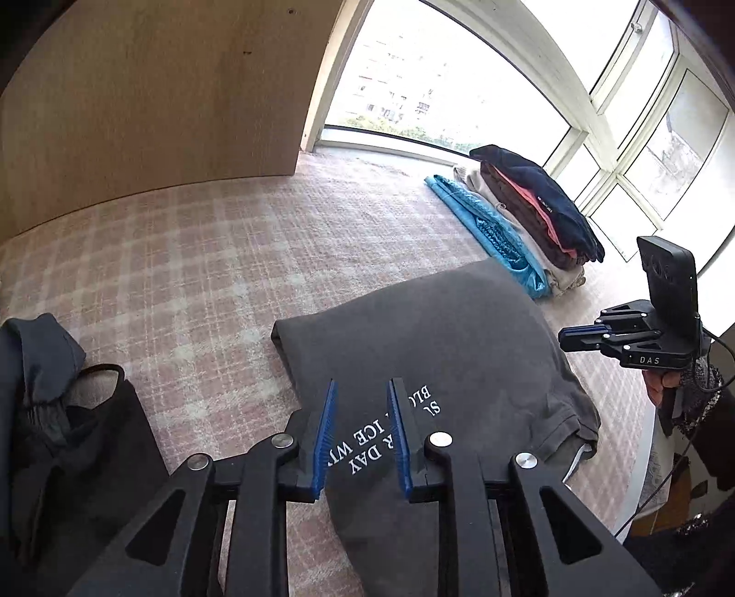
- Measure point <546, 340> to the printed lettering at <370, 452>, straight line.
(1) 212 mm (2) 312 mm
- (1) 212 mm
- Measure point <289, 272> to point <237, 348>, straight line.
(1) 83 mm (2) 170 mm (3) 40 mm
- (1) 83 mm
- Measure point <407, 297> to point <582, 236>, straight line.
(1) 48 mm (2) 160 mm (3) 293 mm (4) 88 mm
- (3) 293 mm
- Measure point <533, 228> to point <404, 104>, straight line.
(1) 170 mm (2) 44 mm (3) 86 mm (4) 336 mm
- (4) 336 mm
